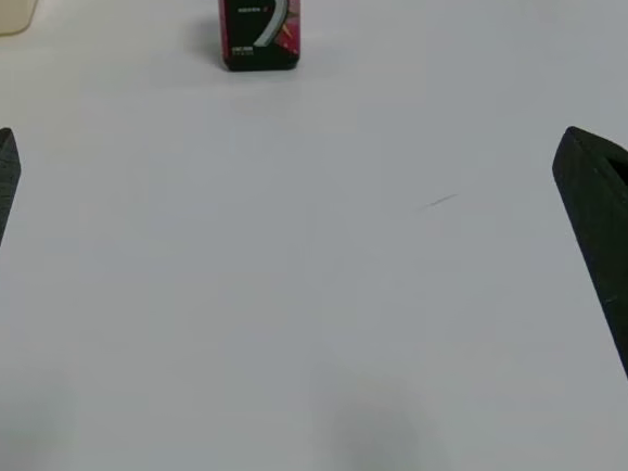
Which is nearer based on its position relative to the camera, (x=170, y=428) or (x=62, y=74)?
(x=170, y=428)

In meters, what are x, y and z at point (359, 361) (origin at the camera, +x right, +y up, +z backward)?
(0.014, -0.041, -0.241)

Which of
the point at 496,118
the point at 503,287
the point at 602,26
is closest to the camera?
the point at 503,287

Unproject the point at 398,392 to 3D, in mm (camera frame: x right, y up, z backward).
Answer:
(26, -49, -233)

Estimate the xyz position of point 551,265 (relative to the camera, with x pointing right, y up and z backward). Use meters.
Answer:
(0.086, -0.010, -0.274)

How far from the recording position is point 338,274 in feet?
0.88

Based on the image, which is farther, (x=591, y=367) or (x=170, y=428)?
(x=591, y=367)

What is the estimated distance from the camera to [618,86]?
1.202ft

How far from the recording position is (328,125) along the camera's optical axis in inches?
13.39

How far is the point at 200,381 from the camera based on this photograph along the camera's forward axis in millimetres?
233

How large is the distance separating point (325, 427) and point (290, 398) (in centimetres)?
1.5

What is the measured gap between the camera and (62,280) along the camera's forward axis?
0.863 ft

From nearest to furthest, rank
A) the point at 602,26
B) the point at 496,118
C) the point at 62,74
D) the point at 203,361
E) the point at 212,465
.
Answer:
the point at 212,465, the point at 203,361, the point at 496,118, the point at 62,74, the point at 602,26

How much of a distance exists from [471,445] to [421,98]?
0.625ft

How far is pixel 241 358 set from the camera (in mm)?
240

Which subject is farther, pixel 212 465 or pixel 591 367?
pixel 591 367

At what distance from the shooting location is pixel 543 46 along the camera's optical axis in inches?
15.56

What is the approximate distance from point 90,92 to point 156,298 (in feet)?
0.51

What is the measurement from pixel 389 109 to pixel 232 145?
0.265 ft

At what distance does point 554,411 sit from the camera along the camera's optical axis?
0.751 feet

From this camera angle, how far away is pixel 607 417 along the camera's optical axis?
0.23 meters

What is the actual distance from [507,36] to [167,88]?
0.19 meters

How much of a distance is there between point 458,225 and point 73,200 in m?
0.16
